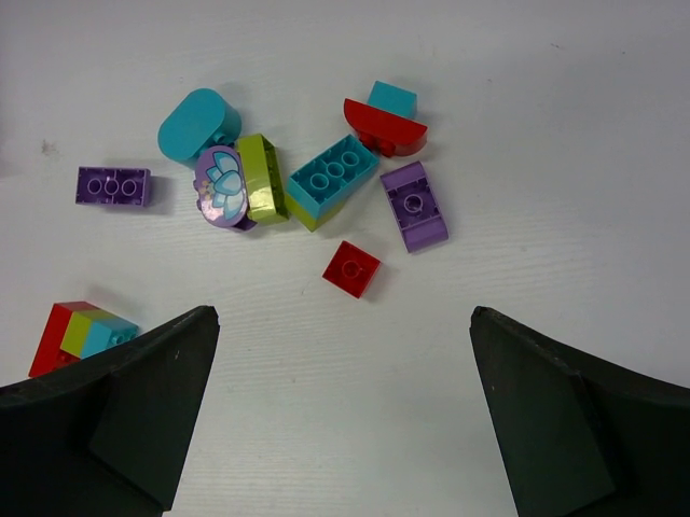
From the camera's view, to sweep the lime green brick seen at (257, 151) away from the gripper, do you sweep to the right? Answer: no
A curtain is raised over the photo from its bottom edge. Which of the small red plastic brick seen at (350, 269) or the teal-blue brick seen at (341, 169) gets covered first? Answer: the small red plastic brick
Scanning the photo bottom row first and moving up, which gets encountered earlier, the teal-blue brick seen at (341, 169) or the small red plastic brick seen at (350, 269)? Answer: the small red plastic brick
